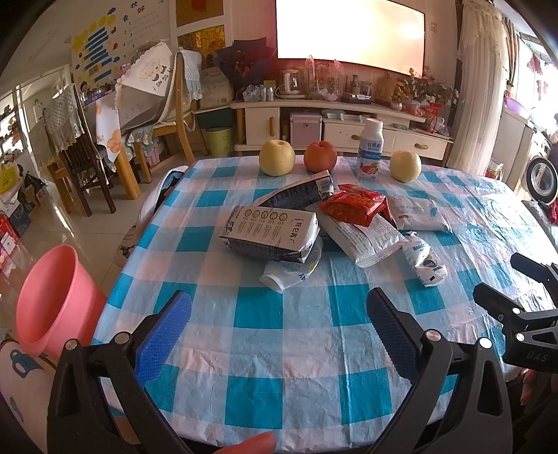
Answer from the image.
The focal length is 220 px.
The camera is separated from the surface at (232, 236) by 27.8 cm.
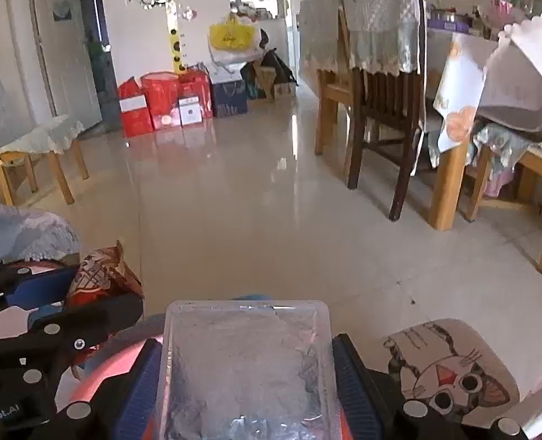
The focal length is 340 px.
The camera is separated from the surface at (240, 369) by 10.5 cm.
